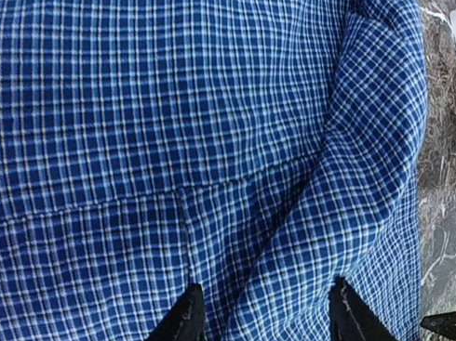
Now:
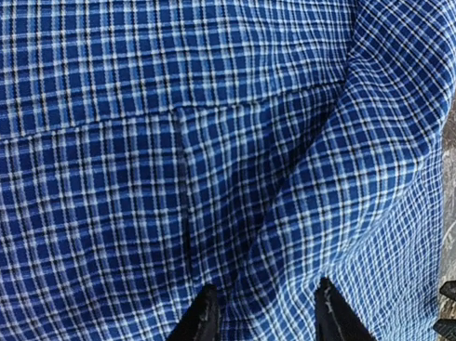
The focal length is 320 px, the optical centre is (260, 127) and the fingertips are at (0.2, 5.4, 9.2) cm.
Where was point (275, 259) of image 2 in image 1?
[259, 306]
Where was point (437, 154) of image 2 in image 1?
[412, 205]
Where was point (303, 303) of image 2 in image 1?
[285, 339]
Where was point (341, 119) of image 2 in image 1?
[314, 190]
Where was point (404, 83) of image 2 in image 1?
[371, 154]
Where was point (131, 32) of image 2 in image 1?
[139, 126]
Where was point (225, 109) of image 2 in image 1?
[217, 186]
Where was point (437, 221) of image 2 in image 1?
[414, 264]
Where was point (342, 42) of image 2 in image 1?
[319, 116]
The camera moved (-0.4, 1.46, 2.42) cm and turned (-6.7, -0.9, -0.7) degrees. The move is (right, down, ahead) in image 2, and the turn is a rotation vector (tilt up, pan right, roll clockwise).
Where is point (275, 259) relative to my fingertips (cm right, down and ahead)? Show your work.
Match in image 1: (259, 306)
Lens distortion: too large to triangulate
Depth: about 9.8 cm
Right of the camera: about 0.5 cm
Down from the camera: about 4.3 cm
Offset = (right, down, depth) - fingertips = (0.5, 4.3, 9.8) - (0.2, 5.4, 9.2) = (0.3, -1.1, 0.6) cm
If I closed now, would that point be between the fingertips? maybe
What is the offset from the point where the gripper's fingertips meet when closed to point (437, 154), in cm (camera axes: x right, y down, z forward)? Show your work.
Match in image 1: (412, 205)
Lens distortion: too large to triangulate
Depth: about 18.4 cm
Right of the camera: about 11.4 cm
Down from the camera: about 1.7 cm
Offset = (right, down, depth) - fingertips = (11.4, 1.7, 18.4) - (0.2, 5.4, 9.2) = (11.2, -3.7, 9.2) cm
If I closed now, would that point be between the fingertips? no
